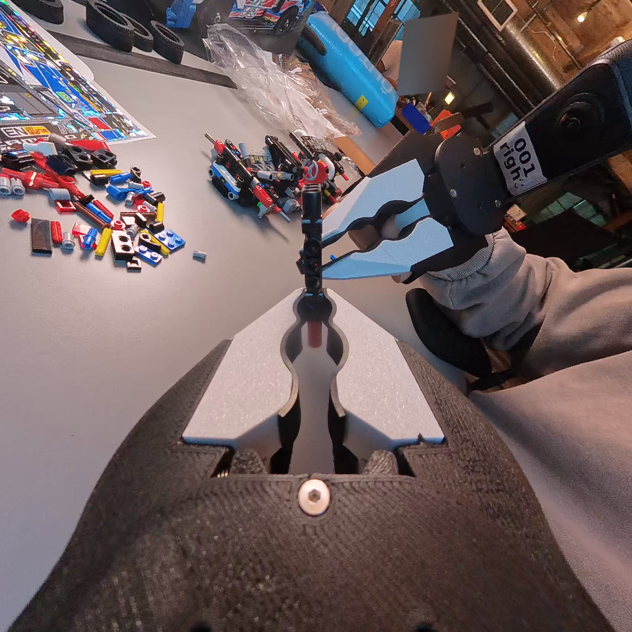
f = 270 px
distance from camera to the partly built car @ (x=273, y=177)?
I'd estimate 11.7 inches.
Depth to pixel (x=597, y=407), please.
Somewhere near 9.2 inches.
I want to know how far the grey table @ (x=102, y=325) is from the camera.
It's about 5.9 inches away.
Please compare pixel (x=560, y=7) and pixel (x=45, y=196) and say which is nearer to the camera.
Pixel (x=45, y=196) is the nearer one.
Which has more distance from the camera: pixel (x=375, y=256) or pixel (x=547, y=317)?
That would be pixel (x=547, y=317).
